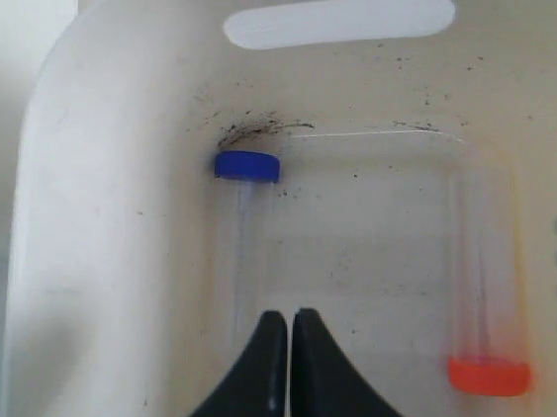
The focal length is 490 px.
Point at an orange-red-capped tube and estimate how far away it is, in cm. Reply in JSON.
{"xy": [488, 375], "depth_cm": 22.0}
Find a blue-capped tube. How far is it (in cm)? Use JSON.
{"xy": [245, 166], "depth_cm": 24.9}
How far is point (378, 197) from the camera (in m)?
0.26
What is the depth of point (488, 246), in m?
0.24
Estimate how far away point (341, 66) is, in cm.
20.4
